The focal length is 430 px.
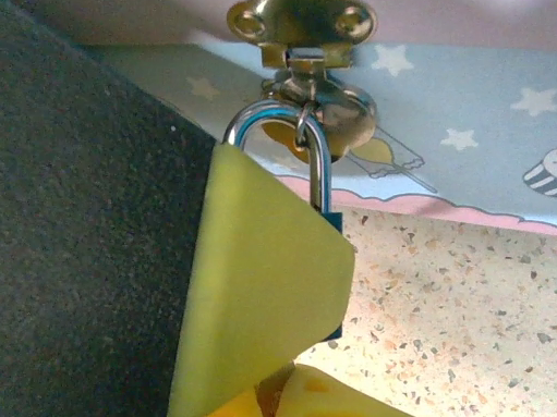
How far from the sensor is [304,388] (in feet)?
0.254

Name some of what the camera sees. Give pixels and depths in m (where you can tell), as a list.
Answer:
- padlock (321,170)
- pale-blue cartoon tin (484,139)
- key (279,381): 0.079 m
- brass hasp (299,20)

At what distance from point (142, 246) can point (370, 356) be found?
0.131m

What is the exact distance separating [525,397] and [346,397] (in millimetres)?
103

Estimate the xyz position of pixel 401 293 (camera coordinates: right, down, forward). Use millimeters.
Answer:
(45, 31, 155)

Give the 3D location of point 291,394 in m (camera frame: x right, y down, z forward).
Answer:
(0.002, 0.033, 0.074)

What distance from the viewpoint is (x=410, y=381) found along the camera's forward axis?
0.150 meters

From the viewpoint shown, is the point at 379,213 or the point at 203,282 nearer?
the point at 203,282

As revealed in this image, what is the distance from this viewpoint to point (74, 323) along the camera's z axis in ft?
0.131

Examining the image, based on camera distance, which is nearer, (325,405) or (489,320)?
(325,405)

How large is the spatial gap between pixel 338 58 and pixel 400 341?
0.111 meters

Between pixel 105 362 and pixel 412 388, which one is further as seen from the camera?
pixel 412 388

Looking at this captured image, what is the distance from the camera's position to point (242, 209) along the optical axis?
50 millimetres

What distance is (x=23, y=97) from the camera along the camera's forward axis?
0.126 feet

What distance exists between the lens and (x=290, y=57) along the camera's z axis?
8.0cm

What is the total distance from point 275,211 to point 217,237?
0.010m

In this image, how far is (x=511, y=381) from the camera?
0.143m

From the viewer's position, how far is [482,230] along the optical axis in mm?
152
